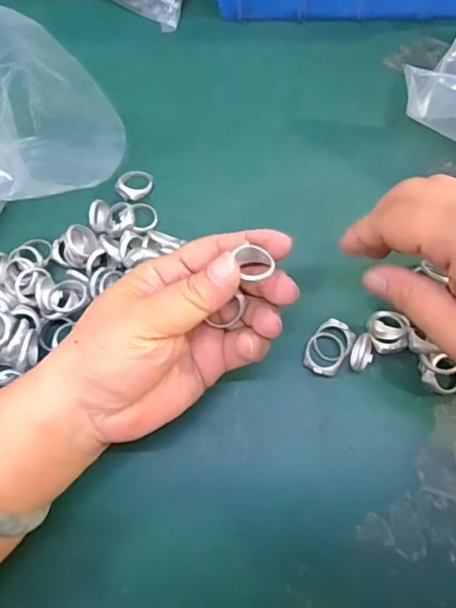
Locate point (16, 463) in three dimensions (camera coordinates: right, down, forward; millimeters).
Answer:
(-93, 69, 239)

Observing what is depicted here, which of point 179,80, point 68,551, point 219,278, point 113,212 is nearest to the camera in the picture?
point 219,278

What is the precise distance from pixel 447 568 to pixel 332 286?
0.158 metres

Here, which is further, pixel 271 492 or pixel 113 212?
pixel 113 212

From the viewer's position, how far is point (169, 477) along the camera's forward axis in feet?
0.954

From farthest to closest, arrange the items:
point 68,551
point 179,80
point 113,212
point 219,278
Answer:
point 179,80 > point 113,212 > point 68,551 > point 219,278

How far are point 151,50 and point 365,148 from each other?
0.609 feet

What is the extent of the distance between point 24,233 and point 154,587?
0.732 feet

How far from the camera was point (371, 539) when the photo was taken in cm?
28.0

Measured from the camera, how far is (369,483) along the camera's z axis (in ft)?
0.940

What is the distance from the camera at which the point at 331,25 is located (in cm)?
36.8

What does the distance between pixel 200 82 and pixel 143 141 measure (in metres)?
0.065

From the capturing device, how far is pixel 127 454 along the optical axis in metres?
0.292

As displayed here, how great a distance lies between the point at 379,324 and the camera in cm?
29.8

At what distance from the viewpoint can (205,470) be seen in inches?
11.49

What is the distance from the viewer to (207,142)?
351 millimetres

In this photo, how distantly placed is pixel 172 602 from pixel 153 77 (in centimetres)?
33.6

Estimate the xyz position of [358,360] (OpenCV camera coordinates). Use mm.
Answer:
(77, 32, 298)

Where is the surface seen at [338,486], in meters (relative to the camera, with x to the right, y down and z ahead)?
(0.061, 0.098, 0.288)

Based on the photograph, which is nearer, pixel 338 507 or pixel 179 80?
pixel 338 507

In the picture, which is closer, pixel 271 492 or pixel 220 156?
pixel 271 492

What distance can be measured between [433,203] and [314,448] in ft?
0.499

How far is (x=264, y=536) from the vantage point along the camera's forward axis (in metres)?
0.284
